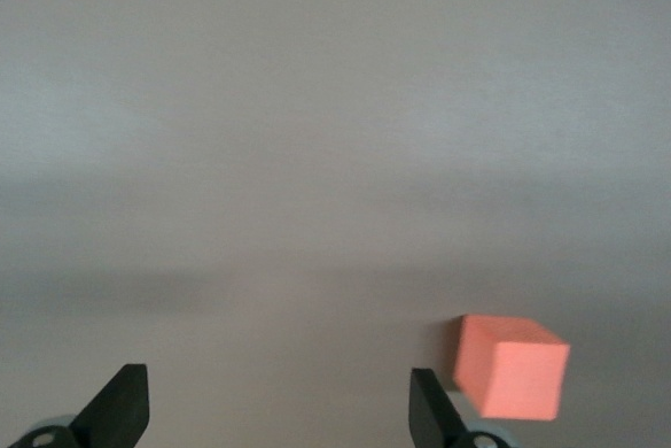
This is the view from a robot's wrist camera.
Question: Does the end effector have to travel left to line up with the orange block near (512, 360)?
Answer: no

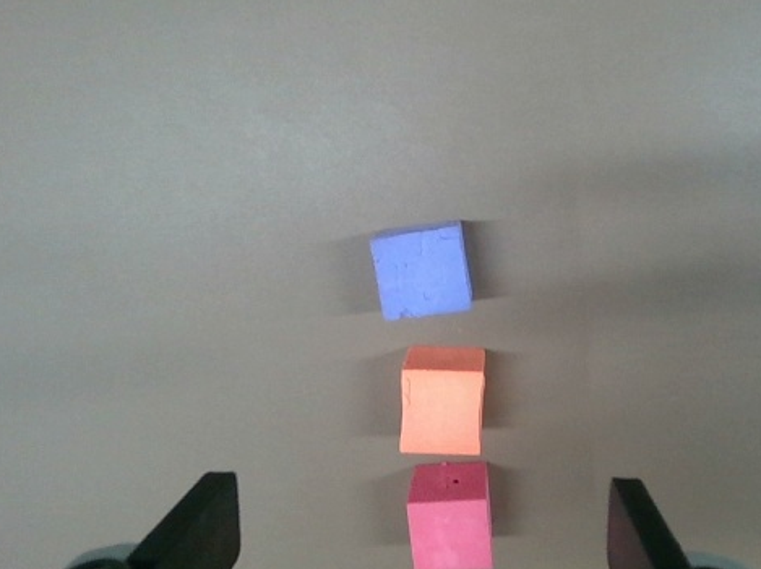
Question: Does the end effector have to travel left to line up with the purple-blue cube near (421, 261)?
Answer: yes

